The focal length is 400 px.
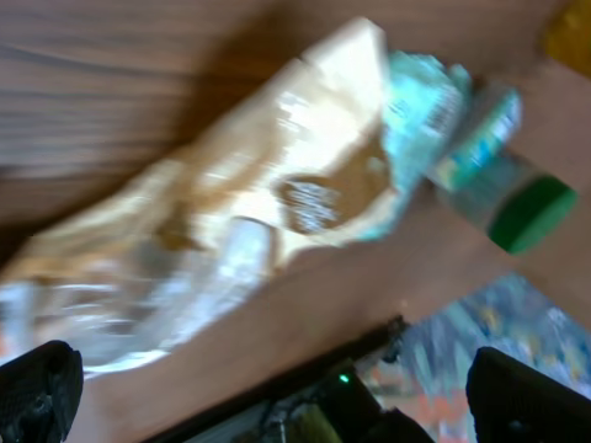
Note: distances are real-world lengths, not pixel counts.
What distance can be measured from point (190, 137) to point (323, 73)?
71 millimetres

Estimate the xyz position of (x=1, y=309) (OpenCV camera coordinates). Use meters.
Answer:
(-0.110, 0.033, 0.142)

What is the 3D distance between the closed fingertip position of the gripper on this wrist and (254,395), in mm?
397

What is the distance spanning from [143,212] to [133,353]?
0.076 metres

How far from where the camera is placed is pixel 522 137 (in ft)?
1.319

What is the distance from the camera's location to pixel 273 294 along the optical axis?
1.066ft

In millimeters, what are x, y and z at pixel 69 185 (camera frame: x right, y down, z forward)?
(-93, -15, 159)

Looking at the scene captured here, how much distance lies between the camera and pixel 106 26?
0.130m

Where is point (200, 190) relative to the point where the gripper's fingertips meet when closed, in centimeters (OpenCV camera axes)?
(-3.1, -4.6, 6.2)

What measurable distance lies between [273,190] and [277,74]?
56 mm

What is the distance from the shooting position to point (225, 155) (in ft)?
0.490

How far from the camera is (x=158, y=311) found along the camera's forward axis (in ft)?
0.557

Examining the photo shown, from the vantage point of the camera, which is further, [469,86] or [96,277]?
[469,86]

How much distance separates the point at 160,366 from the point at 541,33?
0.369 metres

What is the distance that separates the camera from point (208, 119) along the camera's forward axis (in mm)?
178

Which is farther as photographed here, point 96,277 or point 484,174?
point 484,174

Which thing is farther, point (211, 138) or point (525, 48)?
point (525, 48)

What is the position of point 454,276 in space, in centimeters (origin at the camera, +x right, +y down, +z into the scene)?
(23.9, 8.3, 61.7)

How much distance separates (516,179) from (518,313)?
2.343 feet

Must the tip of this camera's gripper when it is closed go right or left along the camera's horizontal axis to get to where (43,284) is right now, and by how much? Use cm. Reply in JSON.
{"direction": "left", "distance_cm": 8.7}

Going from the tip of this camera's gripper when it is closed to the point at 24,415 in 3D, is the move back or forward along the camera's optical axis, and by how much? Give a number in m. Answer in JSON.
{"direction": "back", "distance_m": 0.020}

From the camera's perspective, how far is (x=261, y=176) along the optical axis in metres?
0.156

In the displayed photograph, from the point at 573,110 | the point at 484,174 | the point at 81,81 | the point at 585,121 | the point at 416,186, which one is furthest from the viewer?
the point at 585,121

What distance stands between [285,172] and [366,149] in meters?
0.039

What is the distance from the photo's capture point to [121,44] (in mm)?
136

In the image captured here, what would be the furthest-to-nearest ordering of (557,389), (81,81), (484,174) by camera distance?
1. (484,174)
2. (81,81)
3. (557,389)

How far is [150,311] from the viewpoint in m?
0.165
